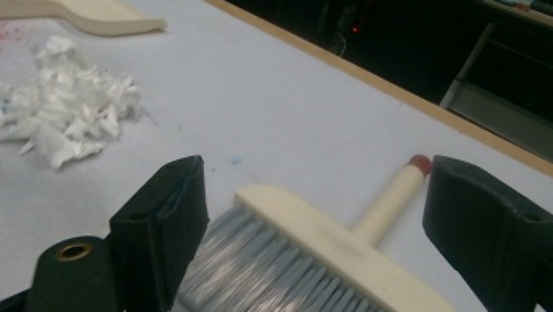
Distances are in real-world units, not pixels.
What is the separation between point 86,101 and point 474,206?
0.286 meters

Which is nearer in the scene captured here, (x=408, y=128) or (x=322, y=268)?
(x=322, y=268)

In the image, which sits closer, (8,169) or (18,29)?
(8,169)

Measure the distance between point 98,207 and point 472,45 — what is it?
1.669 meters

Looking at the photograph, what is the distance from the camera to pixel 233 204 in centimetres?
23.8

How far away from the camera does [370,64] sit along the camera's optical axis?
1.912 metres

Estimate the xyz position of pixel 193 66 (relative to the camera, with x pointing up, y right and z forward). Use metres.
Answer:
(0.104, -0.095, 0.407)

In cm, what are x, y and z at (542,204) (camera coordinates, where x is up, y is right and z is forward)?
(-4.9, 26.9, 33.7)

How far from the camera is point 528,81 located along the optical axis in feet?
4.615

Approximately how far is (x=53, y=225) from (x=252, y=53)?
1.107 feet

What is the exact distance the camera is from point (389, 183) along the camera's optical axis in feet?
1.012

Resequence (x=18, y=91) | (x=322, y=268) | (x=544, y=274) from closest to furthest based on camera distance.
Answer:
(x=544, y=274) < (x=322, y=268) < (x=18, y=91)

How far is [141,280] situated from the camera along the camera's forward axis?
7.0cm

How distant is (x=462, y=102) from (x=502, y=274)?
5.644ft

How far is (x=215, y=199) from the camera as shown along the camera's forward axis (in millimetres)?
249

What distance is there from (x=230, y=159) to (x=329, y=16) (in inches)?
67.07

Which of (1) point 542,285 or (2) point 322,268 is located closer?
(1) point 542,285

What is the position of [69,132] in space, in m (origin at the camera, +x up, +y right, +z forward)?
(0.017, -0.154, 0.262)

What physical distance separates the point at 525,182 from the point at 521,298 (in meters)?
0.365

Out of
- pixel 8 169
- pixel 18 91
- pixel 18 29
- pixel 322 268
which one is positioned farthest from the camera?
pixel 18 29

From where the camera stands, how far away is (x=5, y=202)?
0.210 metres

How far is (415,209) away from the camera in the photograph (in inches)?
11.36

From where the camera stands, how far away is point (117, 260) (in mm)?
70
